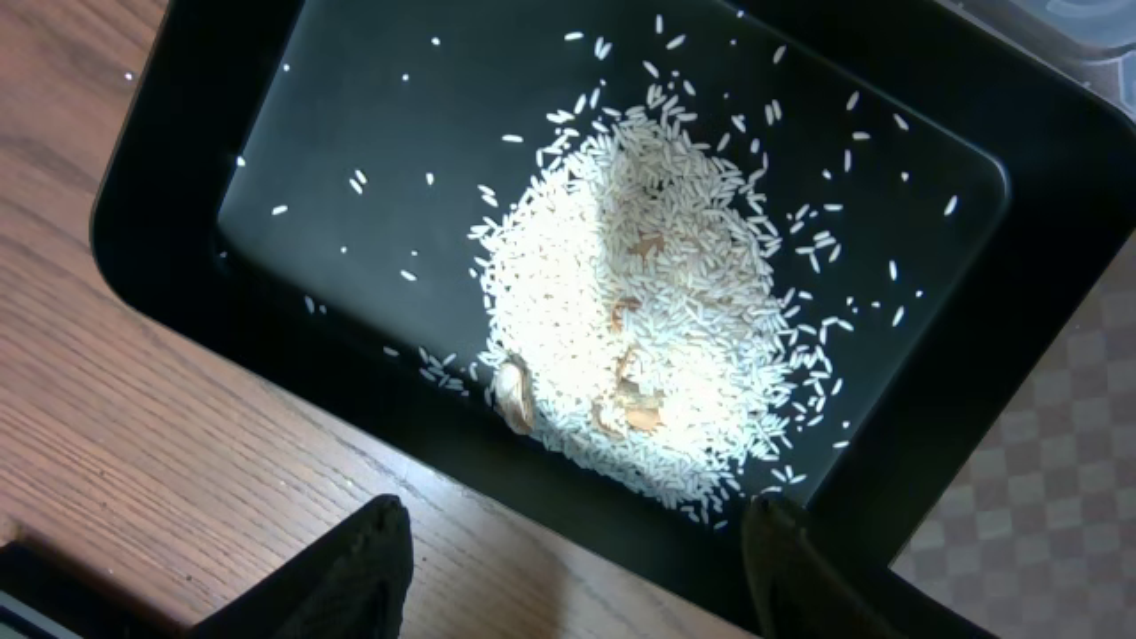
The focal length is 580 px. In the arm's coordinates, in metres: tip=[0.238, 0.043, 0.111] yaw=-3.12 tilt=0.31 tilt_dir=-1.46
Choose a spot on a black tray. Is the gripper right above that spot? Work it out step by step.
Black tray: pixel (1023, 142)
Spot straight below the gripper: (578, 365)
Offset right in the picture ≈ 0.142 m
Offset up in the picture ≈ 0.078 m
Picture right, in the arm's axes = (cos(yaw), sin(yaw)) = (cos(-3.12), sin(-3.12)) = (-1.000, -0.022)
Picture up, in the arm's axes = (-sin(yaw), cos(yaw)) = (0.022, -1.000)
Move = offset right × picture right + offset up × picture up = 0.142 × (-1.000, -0.022) + 0.078 × (0.022, -1.000) = (-0.140, -0.081) m
Goal = tip + move = (0.238, 0.043) + (-0.140, -0.081) = (0.098, -0.038) m
Length of the move = √((-0.140)² + (-0.081)²) = 0.162 m
Lined up (within 0.02 m)? 0.162 ≥ 0.02, so no
